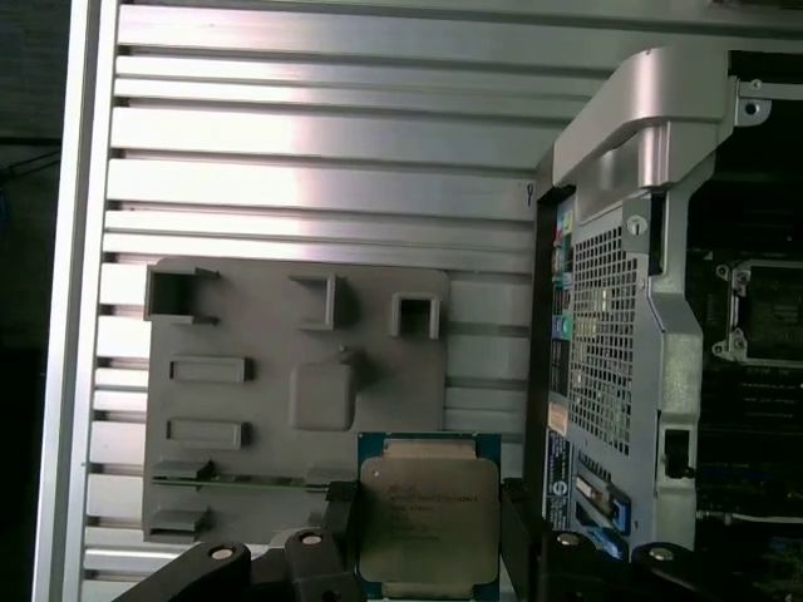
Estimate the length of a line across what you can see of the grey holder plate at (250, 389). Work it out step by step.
Physical span: about 21.9 cm
Edge pixels: (147, 399), (445, 405)
Span in the image = sqrt((445 - 147)^2 + (405 - 399)^2) = 298 px
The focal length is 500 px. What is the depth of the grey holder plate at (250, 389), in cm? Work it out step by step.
Depth = focal length * physical span / span in the image = 500 * 21.9 / 298 = 36.7 cm
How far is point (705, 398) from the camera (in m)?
0.347
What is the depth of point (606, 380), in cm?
25.6
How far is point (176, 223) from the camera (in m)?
0.376
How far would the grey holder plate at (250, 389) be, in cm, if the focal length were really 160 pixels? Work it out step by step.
Depth = focal length * physical span / span in the image = 160 * 21.9 / 298 = 11.8 cm
